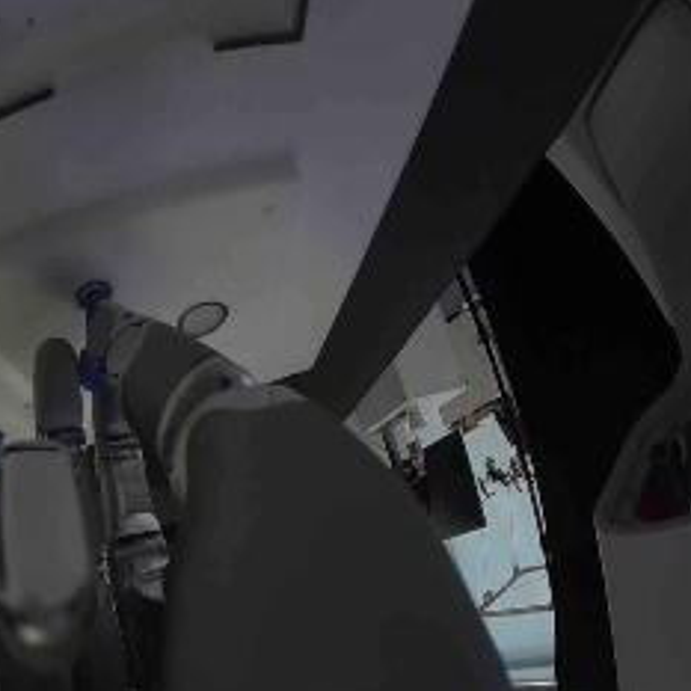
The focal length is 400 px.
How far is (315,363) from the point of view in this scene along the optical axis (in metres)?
0.285

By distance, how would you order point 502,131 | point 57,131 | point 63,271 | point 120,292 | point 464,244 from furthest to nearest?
point 464,244, point 502,131, point 120,292, point 63,271, point 57,131

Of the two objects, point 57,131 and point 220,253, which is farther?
point 220,253

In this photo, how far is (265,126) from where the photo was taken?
113mm

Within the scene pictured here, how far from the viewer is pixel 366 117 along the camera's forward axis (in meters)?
0.130

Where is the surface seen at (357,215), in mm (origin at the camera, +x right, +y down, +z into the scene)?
(6, -44, 171)

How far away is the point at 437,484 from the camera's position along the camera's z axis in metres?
1.659

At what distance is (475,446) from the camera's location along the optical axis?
3528mm

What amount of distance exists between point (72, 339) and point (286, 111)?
10.0 centimetres

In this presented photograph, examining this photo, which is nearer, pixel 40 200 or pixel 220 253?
pixel 40 200

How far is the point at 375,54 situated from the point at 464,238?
139 millimetres

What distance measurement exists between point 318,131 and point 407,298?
0.153m

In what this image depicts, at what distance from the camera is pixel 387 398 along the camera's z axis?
1.604 meters

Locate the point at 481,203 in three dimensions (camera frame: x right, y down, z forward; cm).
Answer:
(7.4, -6.1, 21.4)

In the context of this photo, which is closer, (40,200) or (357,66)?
(40,200)

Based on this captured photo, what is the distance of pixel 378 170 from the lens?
6.07 inches

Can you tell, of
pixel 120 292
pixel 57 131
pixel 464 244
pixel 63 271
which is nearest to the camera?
pixel 57 131

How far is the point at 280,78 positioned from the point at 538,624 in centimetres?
402.4

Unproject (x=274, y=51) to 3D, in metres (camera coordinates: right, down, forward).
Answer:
(-0.014, -0.061, 0.096)

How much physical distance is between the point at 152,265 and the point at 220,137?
0.136 ft

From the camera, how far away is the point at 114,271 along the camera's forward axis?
11.4cm

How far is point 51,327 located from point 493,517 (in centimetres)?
380.0

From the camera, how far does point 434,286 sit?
0.276m
